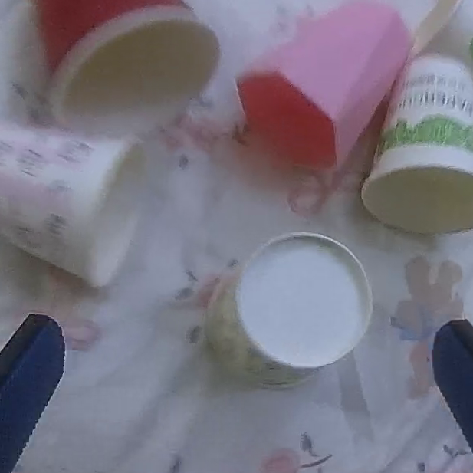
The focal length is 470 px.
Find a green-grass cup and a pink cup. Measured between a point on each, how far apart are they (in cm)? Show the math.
Green-grass cup: pixel (436, 152), depth ~ 20.8 cm
Pink cup: pixel (329, 83), depth ~ 21.9 cm
Gap across the image ~ 6.0 cm
Depth gap = 21.9 - 20.8 = 1.1 cm
Total distance = sqrt(gap across the image**2 + depth gap**2) = sqrt(6.0**2 + 1.1**2) = 6.1 cm
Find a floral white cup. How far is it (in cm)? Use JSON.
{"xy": [53, 198], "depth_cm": 17.6}
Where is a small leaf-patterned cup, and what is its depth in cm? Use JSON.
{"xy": [290, 313], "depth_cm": 17.5}
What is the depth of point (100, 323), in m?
0.219
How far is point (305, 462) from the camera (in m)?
0.211
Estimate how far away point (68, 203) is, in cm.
17.4
